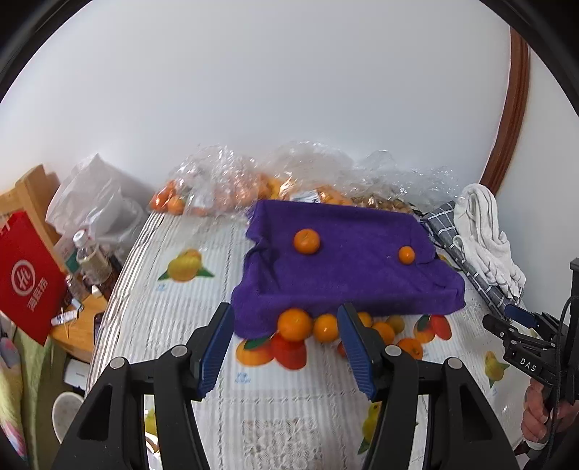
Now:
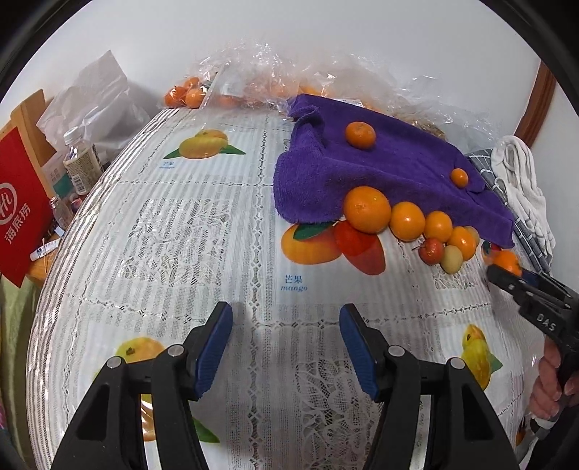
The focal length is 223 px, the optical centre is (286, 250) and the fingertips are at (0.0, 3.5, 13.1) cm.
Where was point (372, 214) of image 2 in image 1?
[294, 332]
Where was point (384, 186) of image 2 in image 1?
[307, 305]
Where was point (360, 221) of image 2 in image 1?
[287, 336]
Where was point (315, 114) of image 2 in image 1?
[260, 245]
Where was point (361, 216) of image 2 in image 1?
[286, 333]
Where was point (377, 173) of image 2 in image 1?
[300, 299]
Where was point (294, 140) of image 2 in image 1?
[245, 272]
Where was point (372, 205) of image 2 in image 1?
[293, 326]
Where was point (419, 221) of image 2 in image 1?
[335, 329]
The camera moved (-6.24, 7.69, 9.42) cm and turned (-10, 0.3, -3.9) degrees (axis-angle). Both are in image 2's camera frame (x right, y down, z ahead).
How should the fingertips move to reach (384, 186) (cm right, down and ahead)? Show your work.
Match in image 1: (307, 305)
Lens distortion: too large to triangulate
Estimated depth: about 17.3 cm
Right of the camera: about 8.4 cm
Down from the camera: about -5.6 cm
From the fingertips = (right, down, depth) - fingertips = (8.4, -5.6, 17.3) - (0.0, 3.5, 13.1) = (8.4, -9.1, 4.2) cm
Between the fingers? no
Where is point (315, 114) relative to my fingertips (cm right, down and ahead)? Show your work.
Match in image 1: (260, 245)
Lens distortion: too large to triangulate
Estimated depth: about 19.6 cm
Right of the camera: about 3.0 cm
Down from the camera: about -14.0 cm
From the fingertips = (right, down, depth) - fingertips = (3.0, -14.0, 19.6) - (0.0, 3.5, 13.1) = (3.0, -17.5, 6.5) cm
Between the fingers? no
